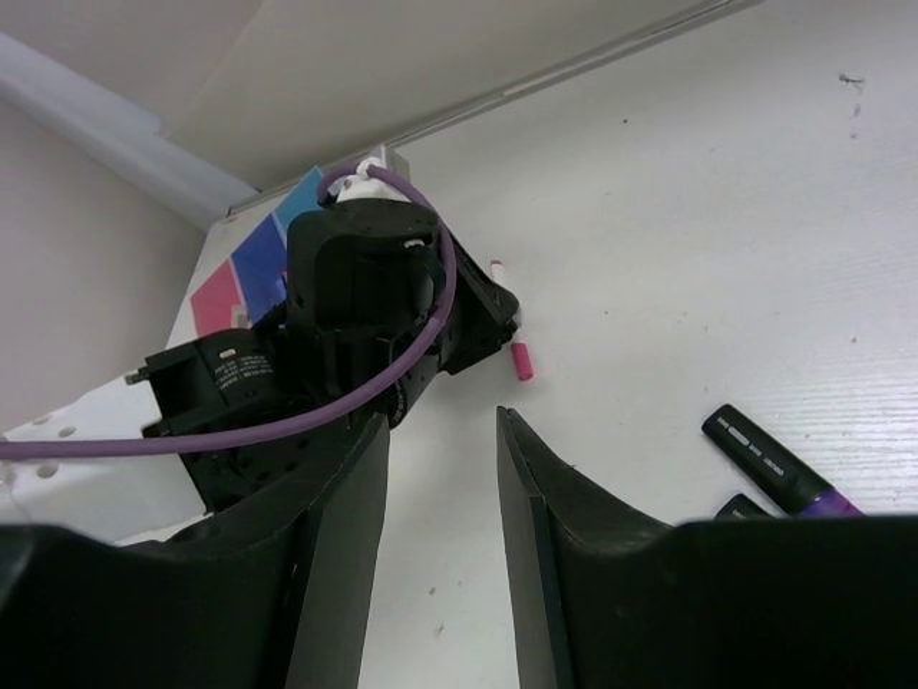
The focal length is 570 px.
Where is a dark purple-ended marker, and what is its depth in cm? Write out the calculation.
Position in the image: (779, 472)
Edges: (764, 491), (793, 455)
Size in the image = √((793 − 764)² + (491 − 455)²) = 46 px
Real size ≈ 2.5 cm
Distance from the camera = focal length × real size ÷ size in the image = 570 × 2.5 ÷ 46 = 31.0 cm
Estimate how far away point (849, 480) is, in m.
0.304
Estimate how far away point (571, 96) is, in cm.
55.7
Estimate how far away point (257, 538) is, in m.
0.069
